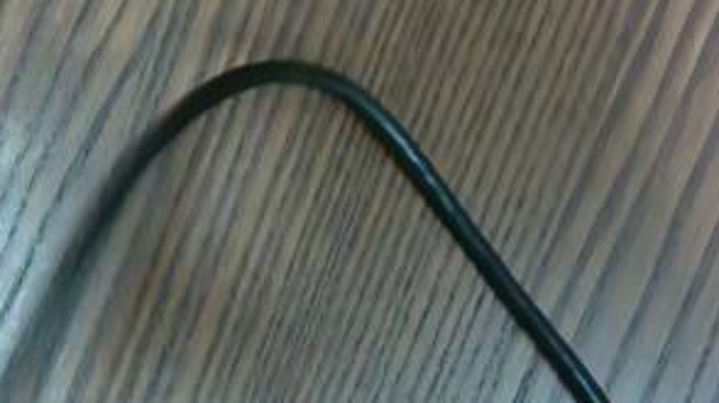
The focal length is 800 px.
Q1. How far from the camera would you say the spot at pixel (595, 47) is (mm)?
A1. Looks like 176mm.

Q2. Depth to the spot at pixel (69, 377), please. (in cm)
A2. 15.7cm, roughly.

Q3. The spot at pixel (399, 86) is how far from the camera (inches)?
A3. Estimated at 6.6in.

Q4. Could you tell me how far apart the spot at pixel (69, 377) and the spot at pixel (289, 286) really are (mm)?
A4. ~50mm

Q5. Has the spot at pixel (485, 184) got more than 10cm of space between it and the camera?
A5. yes

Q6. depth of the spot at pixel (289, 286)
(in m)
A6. Close to 0.165m.

